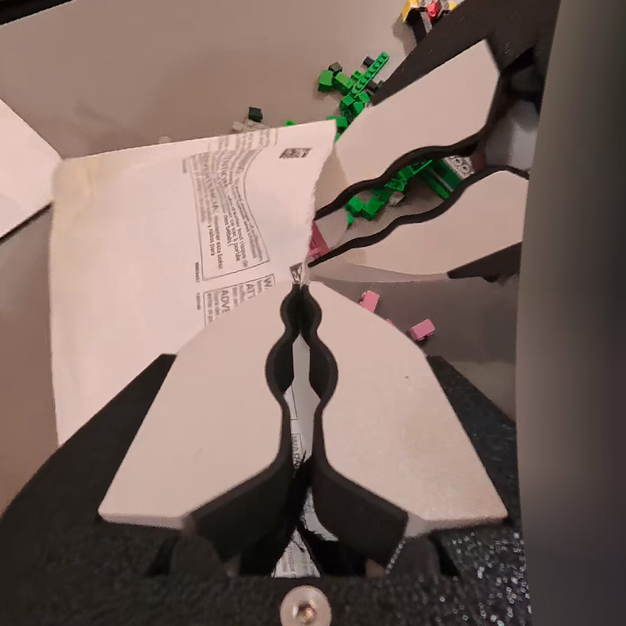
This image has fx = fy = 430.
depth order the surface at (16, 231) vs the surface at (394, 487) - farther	The surface at (16, 231)
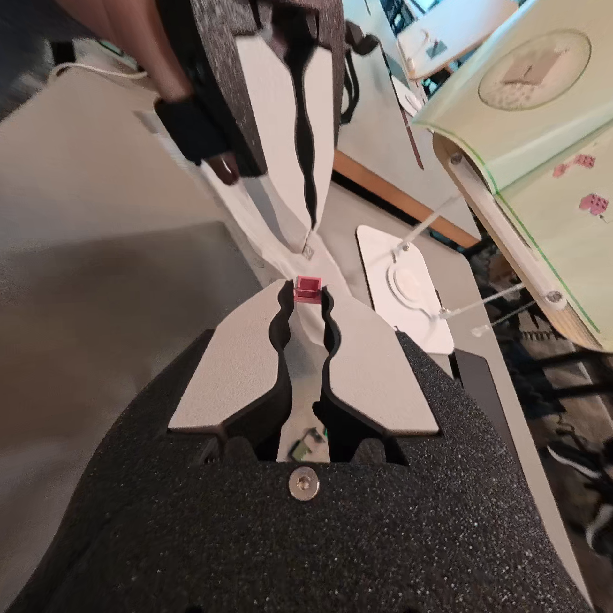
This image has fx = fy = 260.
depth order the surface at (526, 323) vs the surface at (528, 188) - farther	The surface at (526, 323)
